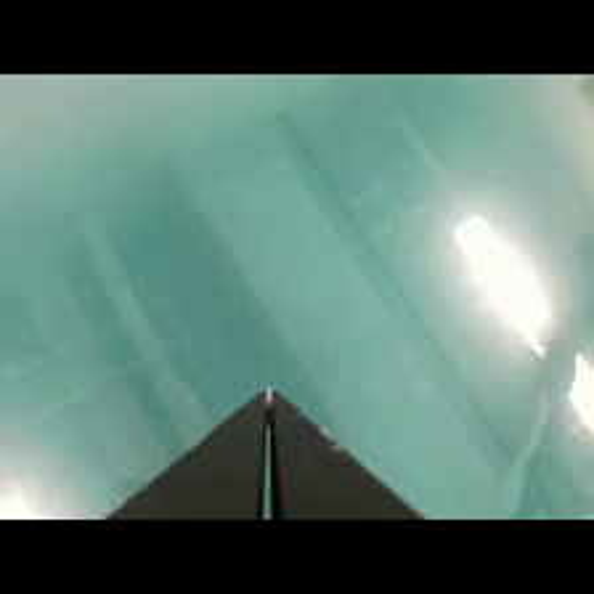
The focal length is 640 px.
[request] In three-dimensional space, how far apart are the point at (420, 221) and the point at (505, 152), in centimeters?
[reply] 12.3 centimeters
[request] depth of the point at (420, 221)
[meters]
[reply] 0.566 meters
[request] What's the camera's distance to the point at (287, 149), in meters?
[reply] 0.566 meters
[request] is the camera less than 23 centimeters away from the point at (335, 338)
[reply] Nope
